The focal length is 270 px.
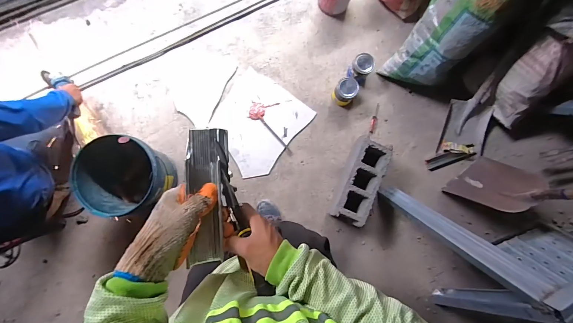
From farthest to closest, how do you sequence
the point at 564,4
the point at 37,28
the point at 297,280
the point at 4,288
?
the point at 37,28, the point at 4,288, the point at 564,4, the point at 297,280

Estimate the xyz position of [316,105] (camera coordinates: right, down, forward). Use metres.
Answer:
(0.153, -0.284, 1.384)

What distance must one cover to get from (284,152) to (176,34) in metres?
0.80

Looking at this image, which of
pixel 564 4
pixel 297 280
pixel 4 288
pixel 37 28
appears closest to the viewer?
pixel 297 280

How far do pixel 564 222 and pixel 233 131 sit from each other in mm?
1727

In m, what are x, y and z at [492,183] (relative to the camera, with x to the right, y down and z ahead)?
(0.943, 0.103, 1.235)

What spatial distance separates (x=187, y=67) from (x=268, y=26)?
464 mm

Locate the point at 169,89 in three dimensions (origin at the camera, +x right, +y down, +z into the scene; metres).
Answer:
(-0.581, -0.356, 1.339)

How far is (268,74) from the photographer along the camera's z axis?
1.38 meters

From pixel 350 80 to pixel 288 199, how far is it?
2.085 feet

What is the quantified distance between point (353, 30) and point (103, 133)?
4.423ft

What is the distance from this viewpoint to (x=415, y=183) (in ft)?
4.46

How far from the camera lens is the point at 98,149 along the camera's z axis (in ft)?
3.56

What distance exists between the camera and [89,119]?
128.7 cm

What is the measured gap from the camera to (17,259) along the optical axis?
3.892ft

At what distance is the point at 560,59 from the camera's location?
1.06m

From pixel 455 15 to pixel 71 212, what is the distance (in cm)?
188.0

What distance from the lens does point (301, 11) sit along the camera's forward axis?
4.577 feet

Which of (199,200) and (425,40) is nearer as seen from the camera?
(199,200)

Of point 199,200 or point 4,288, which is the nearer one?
point 199,200

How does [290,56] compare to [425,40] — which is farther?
[290,56]

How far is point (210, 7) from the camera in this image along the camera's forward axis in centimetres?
136.6

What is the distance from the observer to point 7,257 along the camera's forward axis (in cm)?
123.0
